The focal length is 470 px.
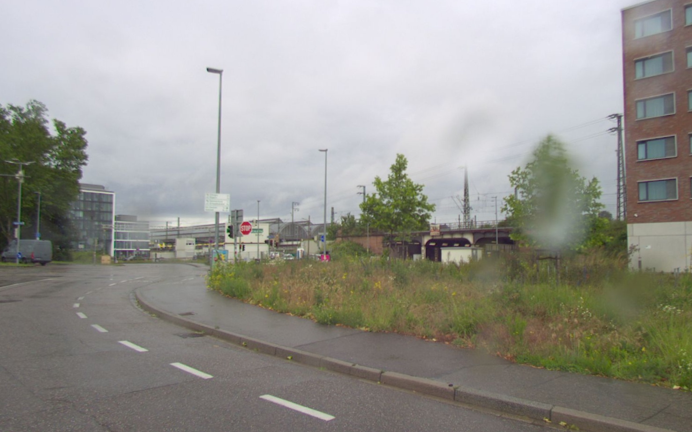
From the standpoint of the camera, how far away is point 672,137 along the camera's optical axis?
32.6m

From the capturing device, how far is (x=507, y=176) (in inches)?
655

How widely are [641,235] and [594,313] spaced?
30.0 metres

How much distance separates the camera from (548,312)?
886 centimetres

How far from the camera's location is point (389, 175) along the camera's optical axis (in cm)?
2490

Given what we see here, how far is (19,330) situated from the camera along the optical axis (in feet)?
27.5

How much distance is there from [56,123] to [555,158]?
73777 millimetres

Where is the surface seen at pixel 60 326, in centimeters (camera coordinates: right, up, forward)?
(-526, -199, 886)

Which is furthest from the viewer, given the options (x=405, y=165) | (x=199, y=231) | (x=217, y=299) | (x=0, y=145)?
(x=199, y=231)

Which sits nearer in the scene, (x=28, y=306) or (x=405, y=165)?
(x=28, y=306)

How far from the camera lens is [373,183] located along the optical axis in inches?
1013

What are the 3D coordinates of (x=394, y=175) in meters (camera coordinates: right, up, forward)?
(2.69, 2.09, 25.23)

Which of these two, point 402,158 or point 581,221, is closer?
point 581,221

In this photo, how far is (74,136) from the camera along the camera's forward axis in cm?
6932

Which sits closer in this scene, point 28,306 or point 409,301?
point 409,301

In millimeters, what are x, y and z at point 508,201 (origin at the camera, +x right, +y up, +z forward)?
(5673, 483, 16009)

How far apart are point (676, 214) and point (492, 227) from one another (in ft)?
93.4

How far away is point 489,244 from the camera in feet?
209

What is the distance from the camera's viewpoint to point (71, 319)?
9.64 meters

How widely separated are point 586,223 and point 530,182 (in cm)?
290

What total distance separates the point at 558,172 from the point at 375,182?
11.1 meters

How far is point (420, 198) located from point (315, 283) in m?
12.3

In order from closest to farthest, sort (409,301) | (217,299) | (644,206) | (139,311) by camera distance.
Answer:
(409,301)
(139,311)
(217,299)
(644,206)
